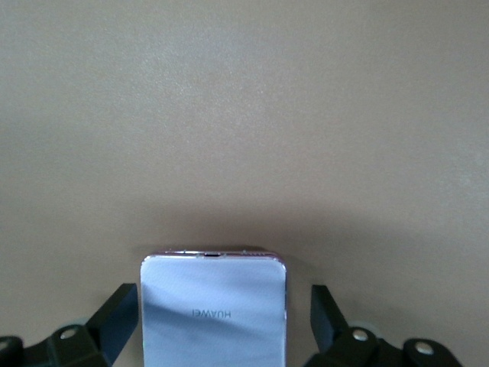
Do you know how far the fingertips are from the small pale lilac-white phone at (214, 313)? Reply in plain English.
From the end effector fingertips to the small pale lilac-white phone at (214, 313) it is 22 mm.

